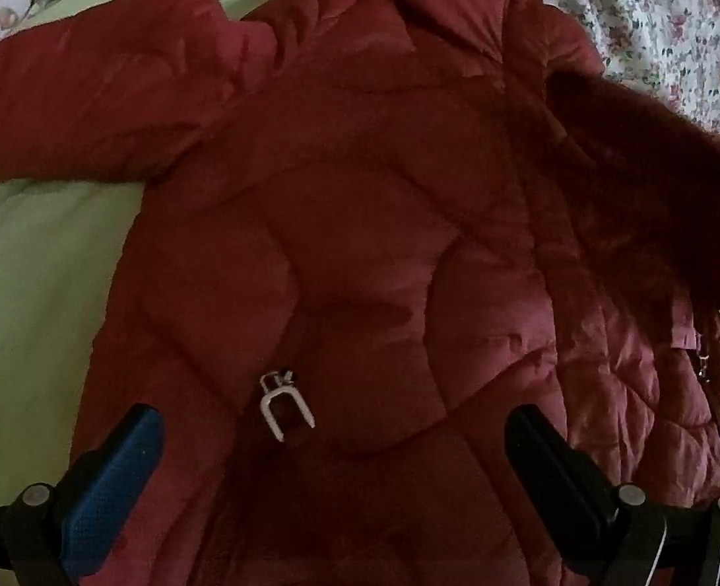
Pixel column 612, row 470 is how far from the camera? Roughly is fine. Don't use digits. one hundred eighty-five millimetres
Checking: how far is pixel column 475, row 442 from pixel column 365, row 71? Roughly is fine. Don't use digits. two hundred thirty-eight millimetres
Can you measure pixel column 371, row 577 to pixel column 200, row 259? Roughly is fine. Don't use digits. one hundred sixty millimetres
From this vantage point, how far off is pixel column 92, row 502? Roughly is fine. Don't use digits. sixty-three millimetres
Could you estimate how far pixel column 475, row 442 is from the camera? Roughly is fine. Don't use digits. one hundred seventy-one millimetres
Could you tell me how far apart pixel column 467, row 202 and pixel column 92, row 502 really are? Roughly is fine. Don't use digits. two hundred thirty-two millimetres
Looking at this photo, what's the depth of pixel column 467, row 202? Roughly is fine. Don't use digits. two hundred thirty-six millimetres
